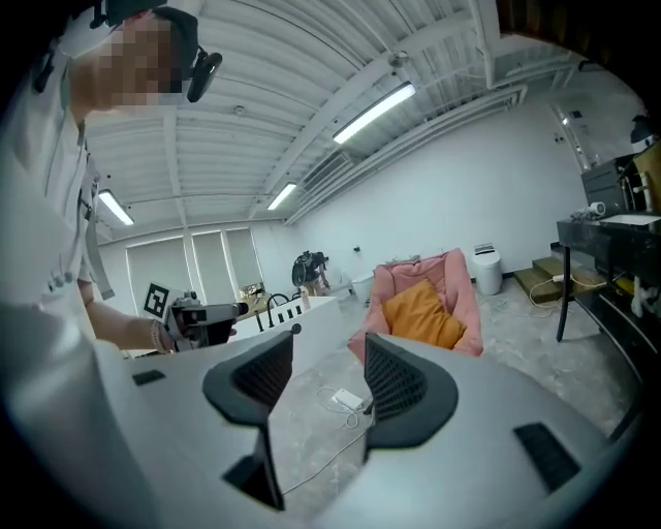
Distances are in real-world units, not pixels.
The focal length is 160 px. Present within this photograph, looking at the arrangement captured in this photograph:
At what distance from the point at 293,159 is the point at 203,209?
8.195ft

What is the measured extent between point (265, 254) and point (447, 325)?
14.933 ft

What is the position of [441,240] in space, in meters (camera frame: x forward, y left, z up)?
(2.244, -1.832, 0.294)

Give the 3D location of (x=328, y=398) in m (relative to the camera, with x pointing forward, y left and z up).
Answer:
(0.931, 0.011, -1.047)

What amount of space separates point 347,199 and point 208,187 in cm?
293.8

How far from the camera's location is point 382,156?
2.348 metres

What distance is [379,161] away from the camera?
2471 millimetres

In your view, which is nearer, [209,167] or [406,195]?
[209,167]

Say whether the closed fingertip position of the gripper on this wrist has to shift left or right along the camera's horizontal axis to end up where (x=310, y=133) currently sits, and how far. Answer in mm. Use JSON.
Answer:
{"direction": "left", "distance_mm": 263}

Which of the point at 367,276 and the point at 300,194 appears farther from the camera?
the point at 300,194

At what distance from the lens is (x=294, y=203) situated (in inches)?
166.59

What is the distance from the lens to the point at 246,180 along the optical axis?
2590mm

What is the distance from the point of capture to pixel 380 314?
93.5cm

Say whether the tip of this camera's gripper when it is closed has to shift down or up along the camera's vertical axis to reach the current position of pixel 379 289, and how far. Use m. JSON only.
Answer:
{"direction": "down", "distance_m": 0.173}

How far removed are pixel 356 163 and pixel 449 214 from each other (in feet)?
6.153

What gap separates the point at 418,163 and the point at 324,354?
10.562 feet

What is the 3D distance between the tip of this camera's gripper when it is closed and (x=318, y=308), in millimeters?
1563

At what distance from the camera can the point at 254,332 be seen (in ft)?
3.951

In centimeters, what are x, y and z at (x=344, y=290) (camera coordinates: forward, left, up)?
(371.6, -34.1, -79.5)

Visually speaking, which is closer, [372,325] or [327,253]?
[372,325]

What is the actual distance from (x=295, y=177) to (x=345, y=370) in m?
3.374

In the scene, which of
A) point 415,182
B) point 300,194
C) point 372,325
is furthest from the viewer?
point 300,194

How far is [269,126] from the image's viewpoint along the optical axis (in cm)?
160.3

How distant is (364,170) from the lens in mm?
2740

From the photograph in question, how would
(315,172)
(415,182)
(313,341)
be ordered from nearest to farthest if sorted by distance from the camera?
(313,341), (415,182), (315,172)

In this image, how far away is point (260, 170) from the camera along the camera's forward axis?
2483mm

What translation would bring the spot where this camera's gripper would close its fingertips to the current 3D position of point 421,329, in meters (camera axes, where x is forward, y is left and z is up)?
(0.551, -0.453, -0.293)
